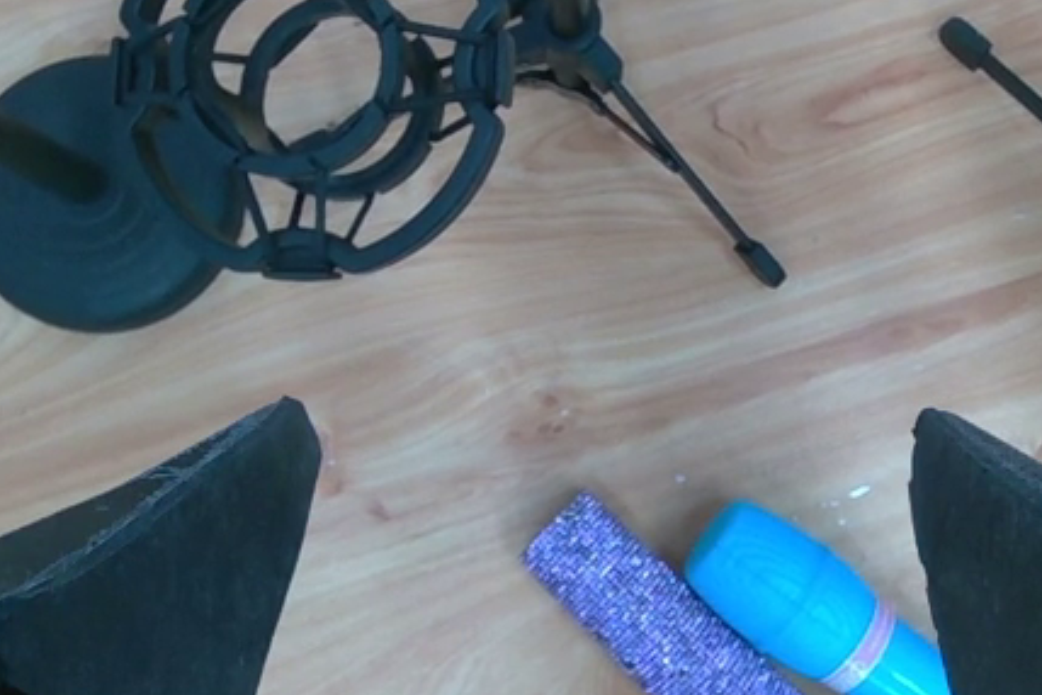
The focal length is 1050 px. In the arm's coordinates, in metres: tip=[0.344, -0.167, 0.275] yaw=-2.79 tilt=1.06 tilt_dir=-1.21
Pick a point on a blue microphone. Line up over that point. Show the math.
Blue microphone: pixel (766, 577)
Going straight down, the gripper lands at: (609, 468)
Gap right in the picture ≈ 0.055 m
Gap up in the picture ≈ -0.037 m
Picture right, in the arm's axes = (cos(yaw), sin(yaw)) = (cos(-2.79), sin(-2.79)) = (-0.939, -0.344)
Picture up, in the arm's axes = (-sin(yaw), cos(yaw)) = (0.344, -0.939)
Move = gap right * picture right + gap up * picture up = 0.055 * (-0.939, -0.344) + (-0.037) * (0.344, -0.939) = (-0.064, 0.016) m
Goal = tip + move = (0.344, -0.167) + (-0.064, 0.016) = (0.280, -0.151) m
Length of the move = sqrt((-0.064)^2 + 0.016^2) = 0.066 m
Lined up to begin with (within 0.02 m)? 0.066 >= 0.02, so no
